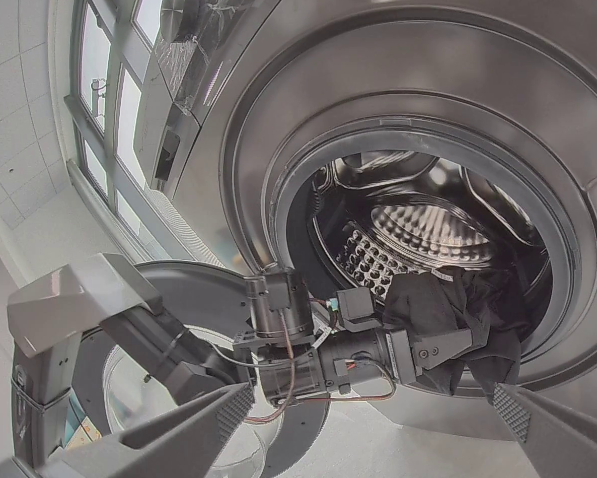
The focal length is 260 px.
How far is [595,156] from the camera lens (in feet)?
0.276

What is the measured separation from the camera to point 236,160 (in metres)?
0.271

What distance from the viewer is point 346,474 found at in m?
0.522

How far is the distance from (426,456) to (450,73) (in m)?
0.685

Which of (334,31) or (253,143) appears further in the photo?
(253,143)

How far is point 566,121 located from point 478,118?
5.2 centimetres

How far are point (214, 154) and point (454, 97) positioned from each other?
0.237 metres

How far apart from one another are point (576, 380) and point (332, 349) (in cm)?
28.2

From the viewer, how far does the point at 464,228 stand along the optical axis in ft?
1.448

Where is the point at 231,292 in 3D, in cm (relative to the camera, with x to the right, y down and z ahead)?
(-9.3, 7.1, 35.7)

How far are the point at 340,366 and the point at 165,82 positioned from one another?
328 mm

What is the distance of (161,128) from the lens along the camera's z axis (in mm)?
297

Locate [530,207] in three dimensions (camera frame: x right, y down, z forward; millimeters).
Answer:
(149, -23, 128)

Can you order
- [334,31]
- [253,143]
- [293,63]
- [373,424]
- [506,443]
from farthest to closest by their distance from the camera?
[373,424] > [506,443] > [253,143] > [293,63] > [334,31]

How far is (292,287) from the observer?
0.727 feet

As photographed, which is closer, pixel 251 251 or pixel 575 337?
pixel 575 337

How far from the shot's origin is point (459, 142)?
0.136m

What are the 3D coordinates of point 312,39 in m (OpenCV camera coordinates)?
(0.002, -0.131, 0.150)

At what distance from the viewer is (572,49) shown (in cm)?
6.5

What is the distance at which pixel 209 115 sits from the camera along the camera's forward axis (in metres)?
0.246

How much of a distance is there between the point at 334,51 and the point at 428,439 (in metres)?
0.711

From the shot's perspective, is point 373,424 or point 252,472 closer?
point 252,472

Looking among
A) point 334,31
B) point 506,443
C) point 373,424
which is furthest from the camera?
point 373,424
